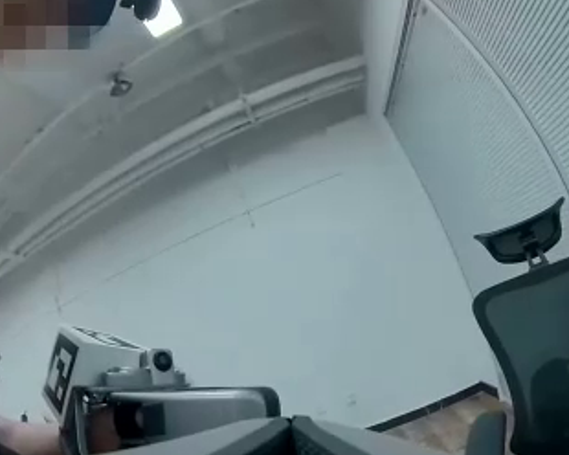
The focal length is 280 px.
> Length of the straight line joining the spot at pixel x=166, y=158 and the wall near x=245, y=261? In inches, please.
44.4 inches.
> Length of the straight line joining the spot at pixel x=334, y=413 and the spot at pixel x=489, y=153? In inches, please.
82.6 inches.
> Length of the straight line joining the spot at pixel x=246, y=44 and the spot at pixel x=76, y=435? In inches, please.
102.9 inches.
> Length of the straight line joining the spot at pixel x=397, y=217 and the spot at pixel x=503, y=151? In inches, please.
45.7 inches.
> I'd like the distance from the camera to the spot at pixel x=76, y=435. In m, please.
0.136 meters.
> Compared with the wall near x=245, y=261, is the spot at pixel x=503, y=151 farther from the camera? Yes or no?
No.
